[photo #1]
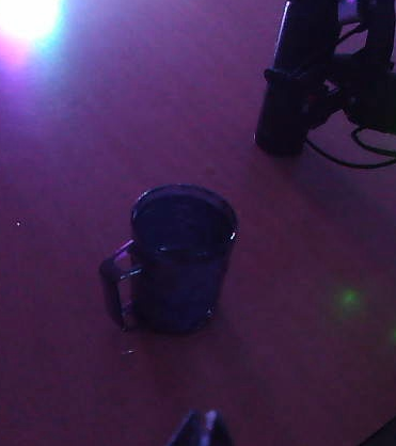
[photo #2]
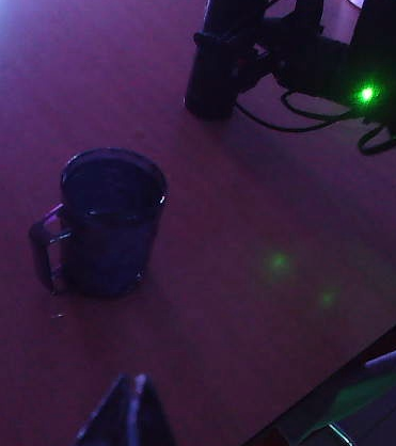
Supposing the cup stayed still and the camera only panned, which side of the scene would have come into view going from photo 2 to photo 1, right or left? left
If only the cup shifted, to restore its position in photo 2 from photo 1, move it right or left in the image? left
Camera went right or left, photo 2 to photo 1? left
